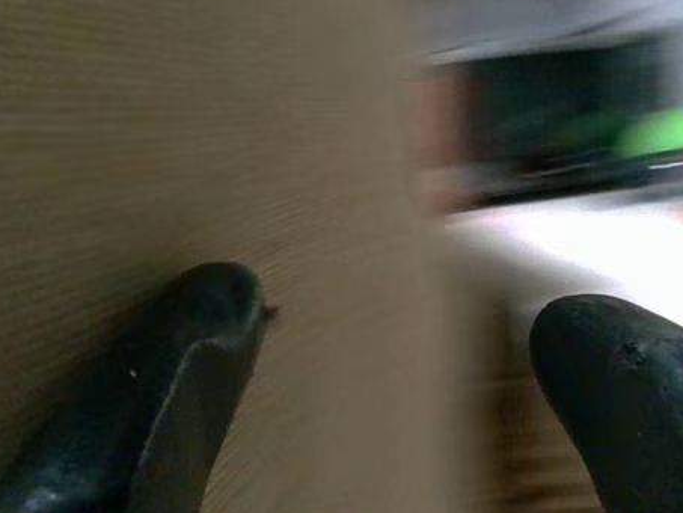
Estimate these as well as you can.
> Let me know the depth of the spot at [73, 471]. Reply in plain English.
The spot at [73, 471] lies at roughly 2 inches from the camera.
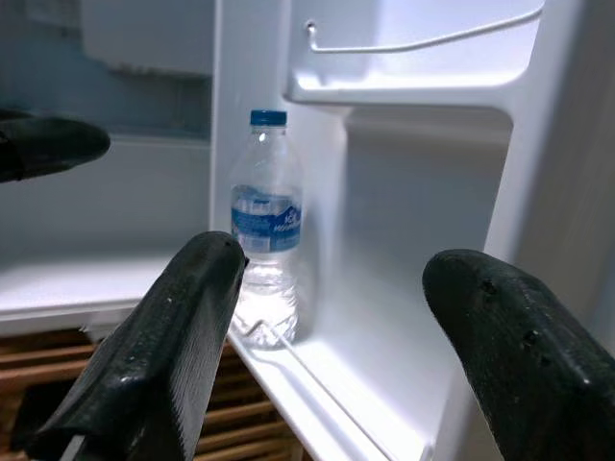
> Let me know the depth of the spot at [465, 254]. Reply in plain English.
The spot at [465, 254] lies at roughly 4 inches from the camera.
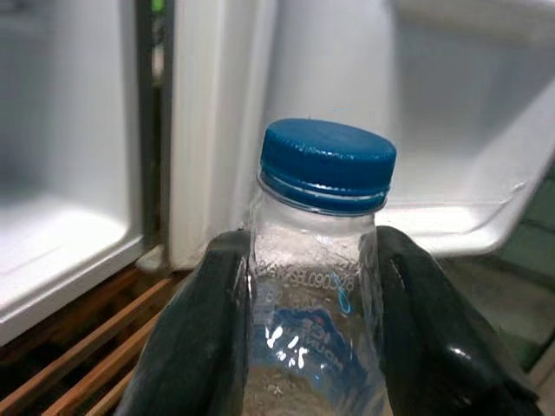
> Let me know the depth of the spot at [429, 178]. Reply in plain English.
The spot at [429, 178] lies at roughly 13 inches from the camera.
